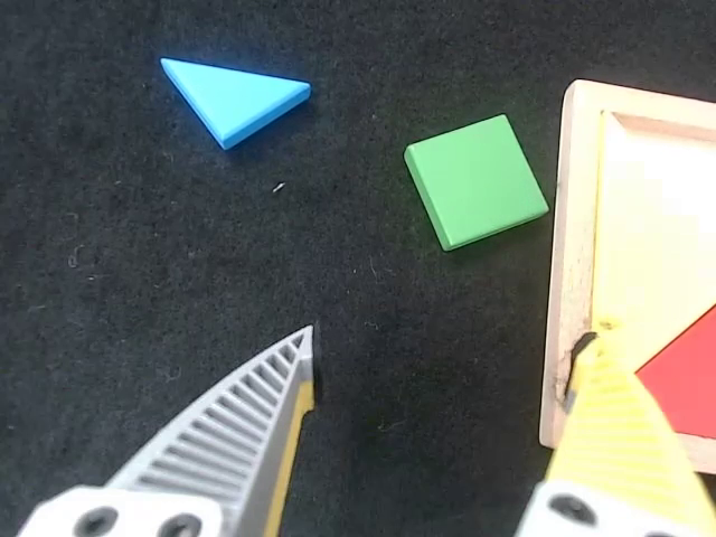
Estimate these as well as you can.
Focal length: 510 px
> Measuring sideways from the light blue triangle, which edge of the frame, right or left, could a ruler reach in the shortest distance?
left
> Suppose a calibration error shifted a marker from the green square to the light blue triangle. In which direction is the shift, left or right?
left
> If one arm comes in from the left edge of the photo and another from the right, which arm is nearer to the green square, right or left?
right
> A horizontal line sweeps down the photo from the top edge. Which of the light blue triangle or the green square does it touch first?
the light blue triangle
